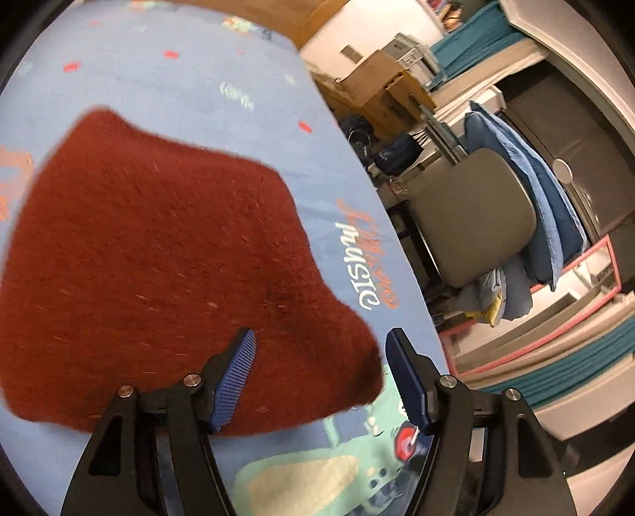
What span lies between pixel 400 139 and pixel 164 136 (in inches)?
60.58

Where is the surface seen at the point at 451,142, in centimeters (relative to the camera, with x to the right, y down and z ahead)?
(72.5, -68.3, 106.7)

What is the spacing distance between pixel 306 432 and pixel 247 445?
7.2 centimetres

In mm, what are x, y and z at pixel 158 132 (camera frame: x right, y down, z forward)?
(-237, -200, 261)

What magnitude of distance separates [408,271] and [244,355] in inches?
19.96

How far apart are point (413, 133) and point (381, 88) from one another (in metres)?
0.47

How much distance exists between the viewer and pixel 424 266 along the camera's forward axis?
92.3 centimetres

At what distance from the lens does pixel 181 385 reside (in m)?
0.07

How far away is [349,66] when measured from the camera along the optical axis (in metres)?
1.35

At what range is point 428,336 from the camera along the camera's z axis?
0.49 meters

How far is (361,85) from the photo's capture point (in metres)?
1.34

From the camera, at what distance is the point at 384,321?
1.320 ft

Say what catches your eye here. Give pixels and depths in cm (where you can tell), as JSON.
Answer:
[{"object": "blue bedspread", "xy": [191, 79], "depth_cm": 35.0}, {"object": "dark red knitted garment", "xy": [159, 254]}, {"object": "grey chair", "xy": [472, 222], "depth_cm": 74.8}]

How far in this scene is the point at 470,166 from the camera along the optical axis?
0.73 metres

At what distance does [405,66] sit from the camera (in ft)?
3.71

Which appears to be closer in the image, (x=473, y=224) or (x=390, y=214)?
(x=473, y=224)

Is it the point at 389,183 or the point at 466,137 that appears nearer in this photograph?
the point at 466,137

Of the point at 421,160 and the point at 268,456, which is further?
the point at 421,160
